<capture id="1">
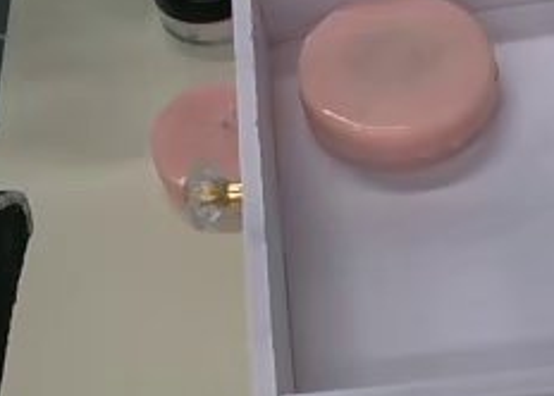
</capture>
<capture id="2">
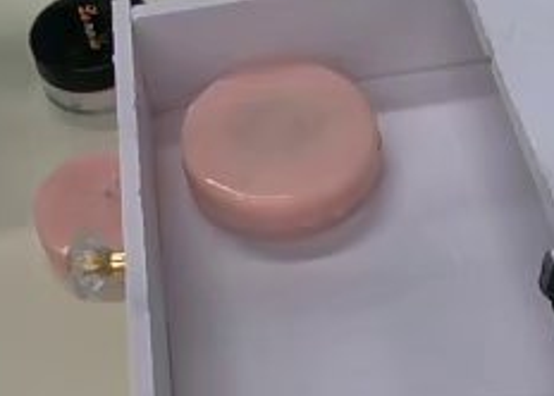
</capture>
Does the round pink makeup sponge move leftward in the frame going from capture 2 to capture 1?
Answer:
No.
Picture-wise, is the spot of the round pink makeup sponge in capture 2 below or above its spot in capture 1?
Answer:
Below.
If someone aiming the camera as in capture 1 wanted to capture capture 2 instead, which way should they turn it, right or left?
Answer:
Right.
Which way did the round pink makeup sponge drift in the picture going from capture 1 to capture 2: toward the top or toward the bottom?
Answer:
Toward the bottom.
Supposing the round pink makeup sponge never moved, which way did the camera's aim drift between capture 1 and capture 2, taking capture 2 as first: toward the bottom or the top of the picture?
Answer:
The bottom.
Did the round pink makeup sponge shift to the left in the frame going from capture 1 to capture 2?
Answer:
Yes.
